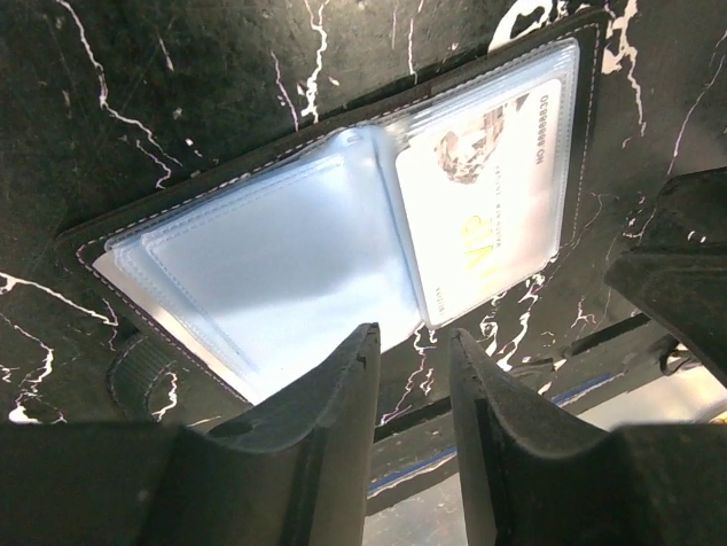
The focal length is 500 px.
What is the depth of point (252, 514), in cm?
5.0
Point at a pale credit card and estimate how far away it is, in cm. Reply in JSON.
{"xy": [479, 189], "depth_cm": 15.5}
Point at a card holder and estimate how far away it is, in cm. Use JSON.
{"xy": [378, 221], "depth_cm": 14.8}
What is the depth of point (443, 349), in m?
0.246
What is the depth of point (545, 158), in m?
0.159
